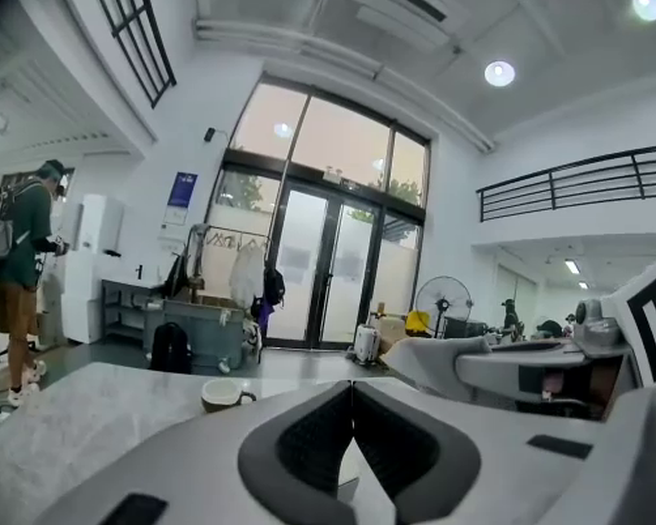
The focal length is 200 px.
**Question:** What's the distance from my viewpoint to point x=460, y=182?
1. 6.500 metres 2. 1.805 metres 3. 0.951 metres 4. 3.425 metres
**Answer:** 4.

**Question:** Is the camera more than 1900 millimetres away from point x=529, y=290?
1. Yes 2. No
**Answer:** 1.

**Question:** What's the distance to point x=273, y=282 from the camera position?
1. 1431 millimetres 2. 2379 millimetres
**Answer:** 2.

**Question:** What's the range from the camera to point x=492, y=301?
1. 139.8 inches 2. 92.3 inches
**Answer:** 1.

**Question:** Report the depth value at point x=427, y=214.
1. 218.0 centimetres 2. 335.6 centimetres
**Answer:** 2.

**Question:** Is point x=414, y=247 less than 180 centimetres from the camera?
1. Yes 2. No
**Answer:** 2.

